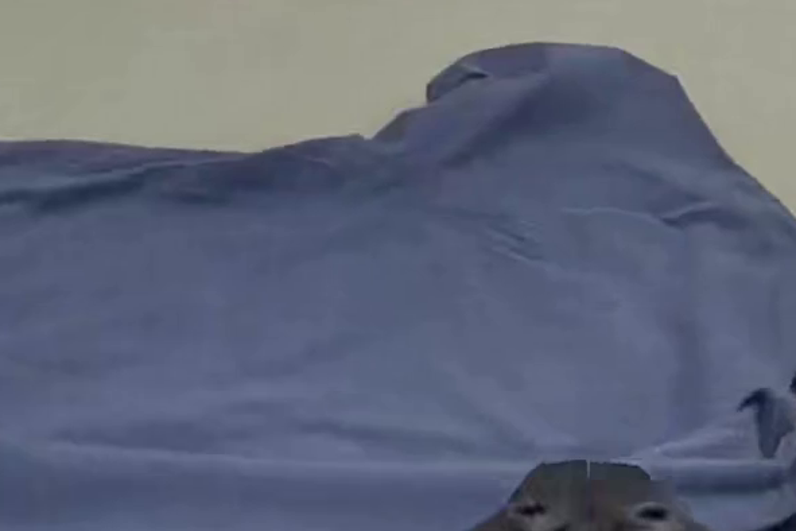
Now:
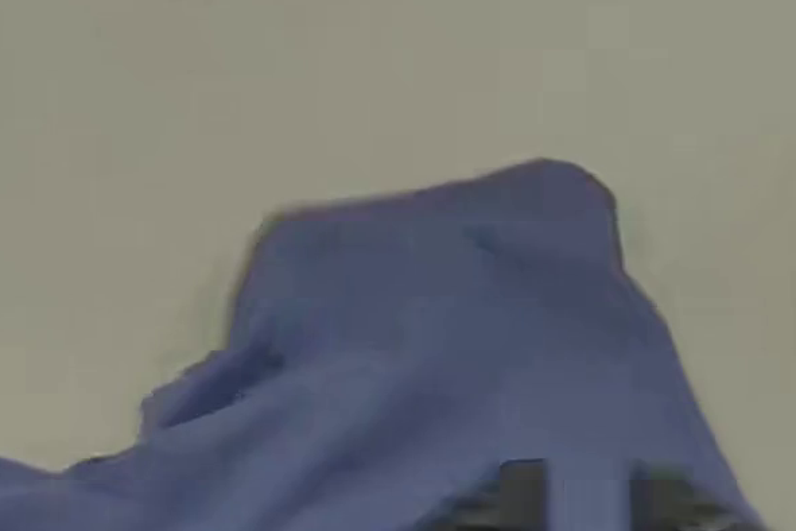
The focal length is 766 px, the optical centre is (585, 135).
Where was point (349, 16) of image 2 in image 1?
[435, 44]
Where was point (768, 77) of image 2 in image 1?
[754, 82]
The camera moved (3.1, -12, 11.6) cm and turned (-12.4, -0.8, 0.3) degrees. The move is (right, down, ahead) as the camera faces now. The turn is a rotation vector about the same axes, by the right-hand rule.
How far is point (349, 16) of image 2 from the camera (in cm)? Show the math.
Match in image 1: (435, 44)
Lens distortion: too large to triangulate
Depth by eye ≈ 42.8 cm
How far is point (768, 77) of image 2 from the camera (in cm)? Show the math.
Match in image 1: (754, 82)
Lens distortion: small
Without the rotation = (754, 82) rotated by (12.4, 0.8, -0.3) degrees = (772, -91)
Disparity in y = -91 − 77 = -168 px
Pixels from centre = -91 − 135 = -226 px
Depth = (focal length × move down − pixels from centre × move ahead) ÷ disparity = (766 × (-12) − (-226) × 11.6) ÷ (-168) = (-9192 − (-2621.6)) ÷ (-168) = -6570.4 ÷ (-168) = 39.1 cm
